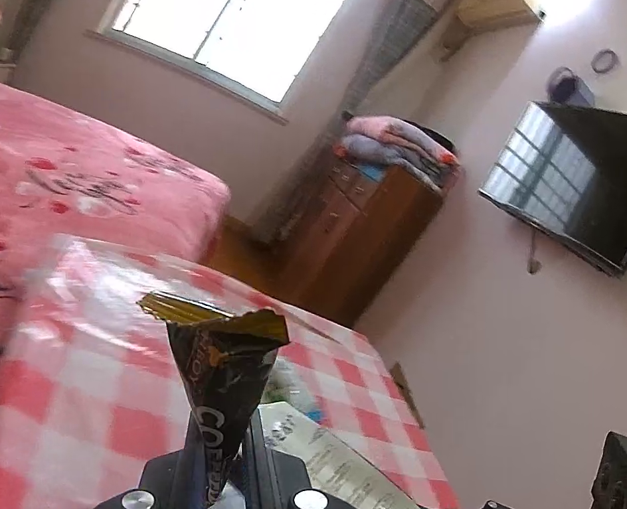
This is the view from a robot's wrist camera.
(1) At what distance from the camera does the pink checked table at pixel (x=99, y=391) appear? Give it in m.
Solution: approximately 0.317 m
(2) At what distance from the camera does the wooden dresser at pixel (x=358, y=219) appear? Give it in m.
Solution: approximately 1.743 m
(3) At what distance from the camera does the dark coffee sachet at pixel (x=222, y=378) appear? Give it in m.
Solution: approximately 0.087 m
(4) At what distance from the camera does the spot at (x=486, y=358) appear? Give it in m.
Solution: approximately 1.108 m
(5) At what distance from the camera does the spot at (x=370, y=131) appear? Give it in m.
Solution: approximately 1.820 m
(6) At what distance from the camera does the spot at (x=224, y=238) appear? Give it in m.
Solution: approximately 2.575 m
